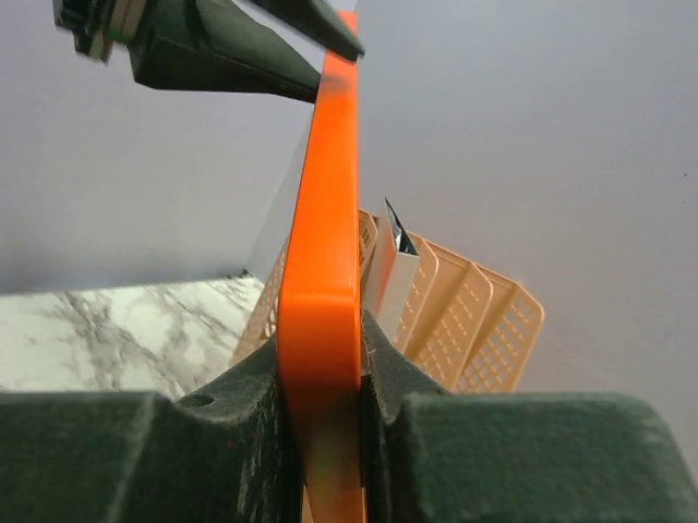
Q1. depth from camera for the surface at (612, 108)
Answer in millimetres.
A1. 548 millimetres.

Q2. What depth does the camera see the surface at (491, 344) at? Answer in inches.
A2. 23.4 inches.

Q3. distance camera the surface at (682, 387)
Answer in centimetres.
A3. 52.7 centimetres.

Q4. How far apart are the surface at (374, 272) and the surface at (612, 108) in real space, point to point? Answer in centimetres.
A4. 40.1 centimetres.

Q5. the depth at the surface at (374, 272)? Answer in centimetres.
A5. 42.0 centimetres.

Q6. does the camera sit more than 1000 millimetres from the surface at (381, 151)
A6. No.

